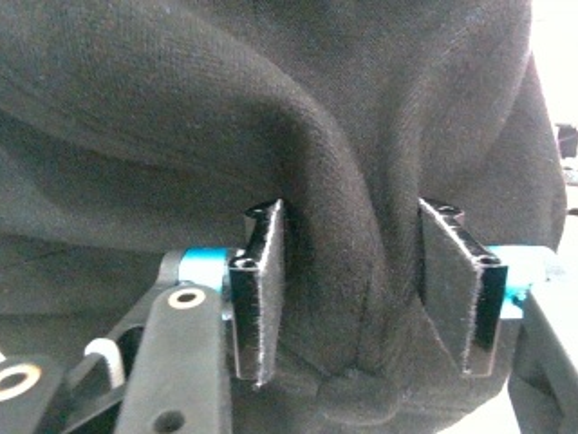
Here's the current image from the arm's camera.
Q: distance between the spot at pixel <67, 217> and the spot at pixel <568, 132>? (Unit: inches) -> ~68.8 in
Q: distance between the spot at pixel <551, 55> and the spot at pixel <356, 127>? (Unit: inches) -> ~62.9 in
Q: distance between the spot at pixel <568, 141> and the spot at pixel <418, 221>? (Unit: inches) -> ~67.8 in
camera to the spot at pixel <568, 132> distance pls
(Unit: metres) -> ~1.421 m
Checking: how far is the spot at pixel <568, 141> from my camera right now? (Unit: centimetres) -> ~145.2 cm
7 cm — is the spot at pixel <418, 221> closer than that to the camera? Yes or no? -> no
